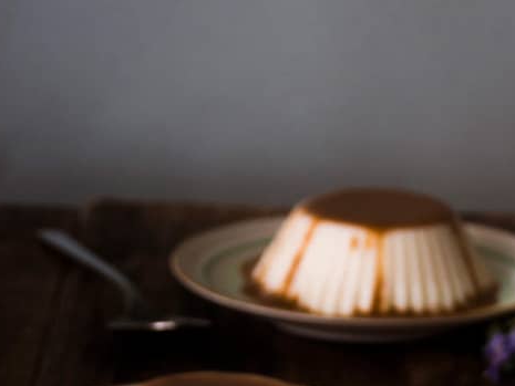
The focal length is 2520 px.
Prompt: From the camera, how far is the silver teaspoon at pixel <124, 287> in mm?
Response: 1075 mm

